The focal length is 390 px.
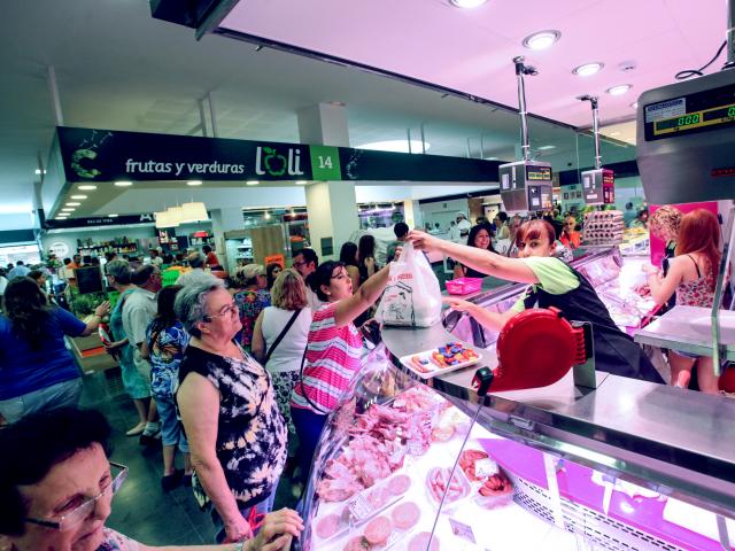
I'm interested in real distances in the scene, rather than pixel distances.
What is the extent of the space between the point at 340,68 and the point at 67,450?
205 inches

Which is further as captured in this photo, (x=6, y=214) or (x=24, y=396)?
(x=6, y=214)

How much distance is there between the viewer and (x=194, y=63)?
460 centimetres

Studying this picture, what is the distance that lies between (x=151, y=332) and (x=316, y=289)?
1451mm

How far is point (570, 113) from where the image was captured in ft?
18.4

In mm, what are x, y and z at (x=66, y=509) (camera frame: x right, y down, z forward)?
(-739, 573, 961)

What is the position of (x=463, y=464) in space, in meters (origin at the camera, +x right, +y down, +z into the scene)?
(0.40, 0.78, 1.62)

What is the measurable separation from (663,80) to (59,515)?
5.99 metres

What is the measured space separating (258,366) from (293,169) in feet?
15.4

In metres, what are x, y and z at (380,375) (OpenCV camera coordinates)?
(0.07, 0.53, 2.07)

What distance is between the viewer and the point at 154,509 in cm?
316

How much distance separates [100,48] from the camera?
13.4ft

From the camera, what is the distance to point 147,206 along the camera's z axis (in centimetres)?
1338

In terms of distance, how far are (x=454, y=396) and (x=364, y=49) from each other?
2545mm

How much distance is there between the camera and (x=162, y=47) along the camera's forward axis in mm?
4141

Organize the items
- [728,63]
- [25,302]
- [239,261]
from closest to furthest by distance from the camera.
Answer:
[728,63], [25,302], [239,261]

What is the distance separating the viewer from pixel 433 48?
289cm

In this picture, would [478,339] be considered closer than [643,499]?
No

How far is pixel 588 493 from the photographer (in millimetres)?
1193

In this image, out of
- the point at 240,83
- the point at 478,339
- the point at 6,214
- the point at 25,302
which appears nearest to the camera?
the point at 478,339

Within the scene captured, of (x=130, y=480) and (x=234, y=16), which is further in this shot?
(x=130, y=480)

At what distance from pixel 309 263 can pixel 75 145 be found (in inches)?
114

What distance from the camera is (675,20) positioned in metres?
2.84
